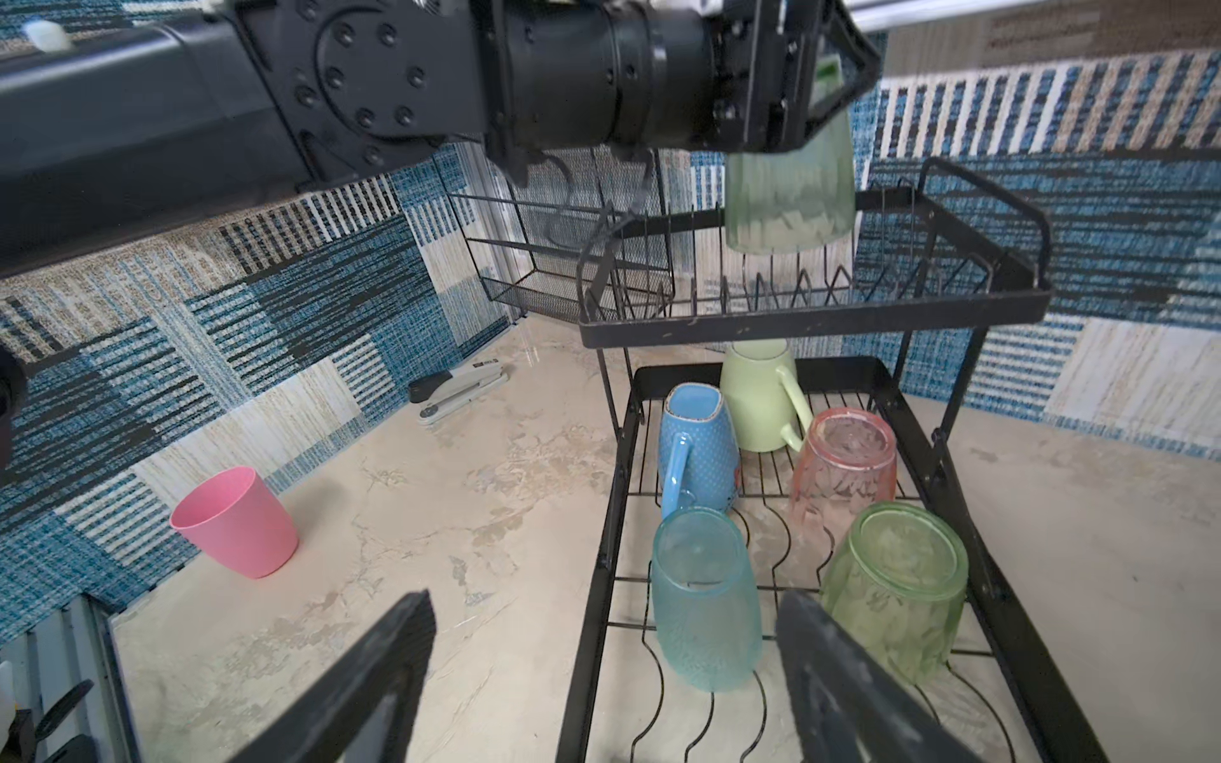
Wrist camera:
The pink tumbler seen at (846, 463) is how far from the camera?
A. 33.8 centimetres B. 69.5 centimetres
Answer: A
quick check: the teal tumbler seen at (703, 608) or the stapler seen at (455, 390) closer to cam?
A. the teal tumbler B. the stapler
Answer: A
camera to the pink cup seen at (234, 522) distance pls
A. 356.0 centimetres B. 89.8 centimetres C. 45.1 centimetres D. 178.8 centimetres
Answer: C
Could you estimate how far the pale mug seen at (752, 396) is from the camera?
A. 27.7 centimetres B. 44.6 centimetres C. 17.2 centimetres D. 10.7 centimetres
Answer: B
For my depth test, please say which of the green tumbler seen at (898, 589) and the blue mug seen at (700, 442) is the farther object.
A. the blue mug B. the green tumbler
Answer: A
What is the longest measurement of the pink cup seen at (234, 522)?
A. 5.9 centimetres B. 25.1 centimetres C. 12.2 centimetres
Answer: C
